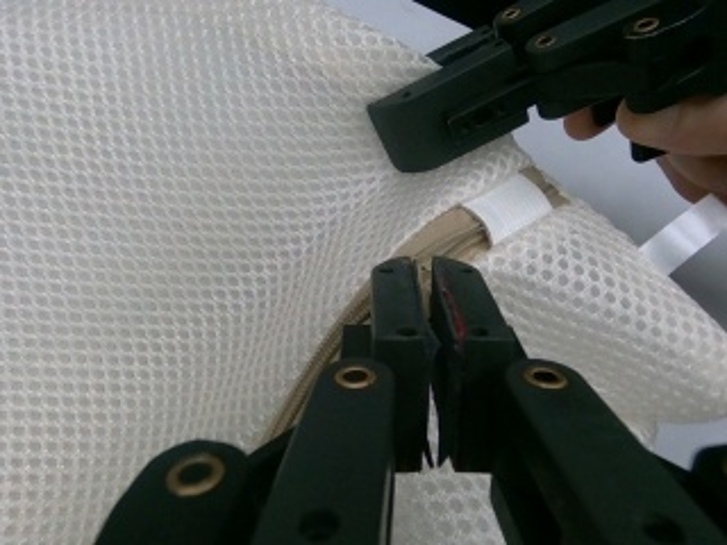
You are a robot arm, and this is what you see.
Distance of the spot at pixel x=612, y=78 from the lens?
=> 11.7 cm
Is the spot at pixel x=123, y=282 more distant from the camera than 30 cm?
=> Nope
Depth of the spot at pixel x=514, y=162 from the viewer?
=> 14.8 cm
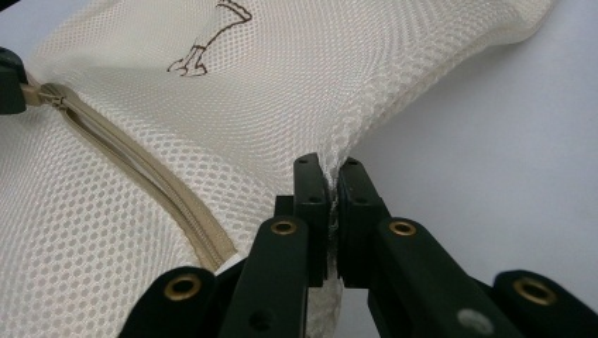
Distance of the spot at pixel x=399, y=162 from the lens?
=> 17.1 cm
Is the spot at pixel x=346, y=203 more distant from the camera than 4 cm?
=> Yep
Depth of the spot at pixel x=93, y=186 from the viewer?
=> 14.8 cm
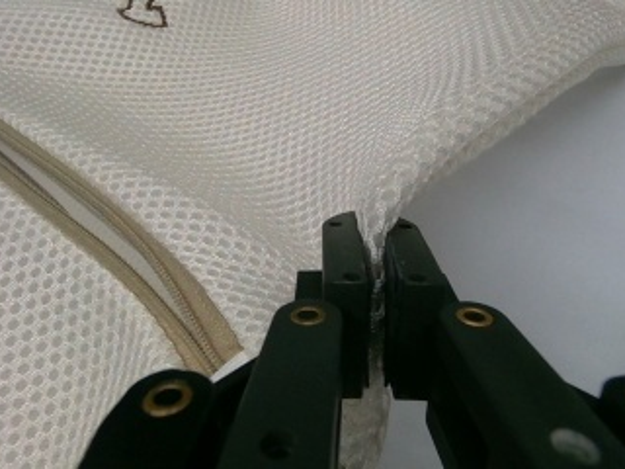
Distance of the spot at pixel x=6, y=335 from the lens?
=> 11.1 cm
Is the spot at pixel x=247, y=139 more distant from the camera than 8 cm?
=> Yep
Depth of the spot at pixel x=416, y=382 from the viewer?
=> 7.7 cm
